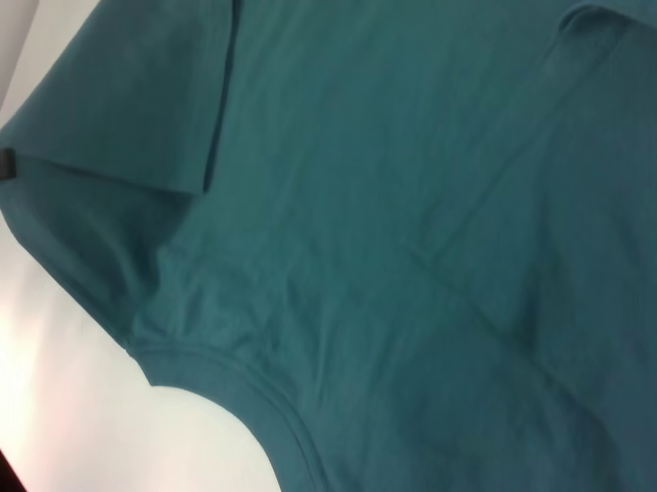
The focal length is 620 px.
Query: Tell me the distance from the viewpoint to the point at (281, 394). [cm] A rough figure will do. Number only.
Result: 32
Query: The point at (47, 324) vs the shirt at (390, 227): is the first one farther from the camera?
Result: Yes
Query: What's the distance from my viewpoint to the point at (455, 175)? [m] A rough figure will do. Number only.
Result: 0.28
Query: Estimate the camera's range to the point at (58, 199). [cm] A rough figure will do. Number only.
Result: 40
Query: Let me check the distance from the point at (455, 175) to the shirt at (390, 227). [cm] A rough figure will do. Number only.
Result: 4
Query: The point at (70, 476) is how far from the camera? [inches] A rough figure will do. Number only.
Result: 17
